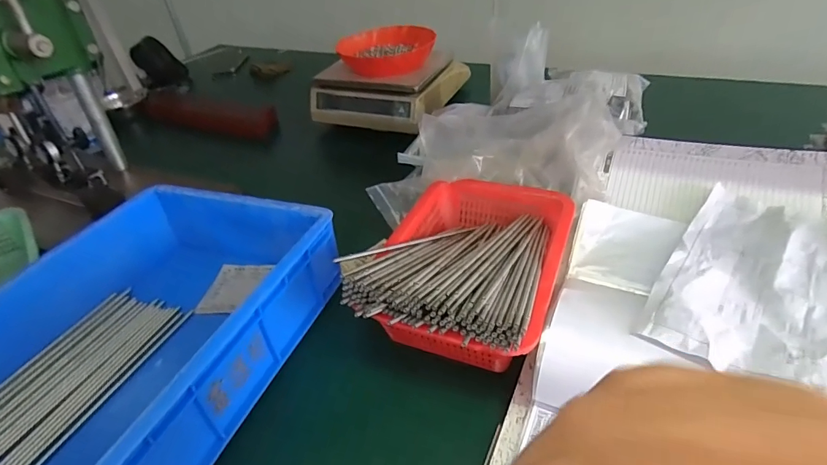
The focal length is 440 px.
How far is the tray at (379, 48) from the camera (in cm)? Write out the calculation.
Opposite edges: (335, 51), (436, 39)
Actual span ≈ 22.1 cm
Apparent span = √((436 - 335)² + (51 - 39)²) = 102 px
Depth = focal length × actual span / apparent span = 440 × 22.1 / 102 = 95.3 cm
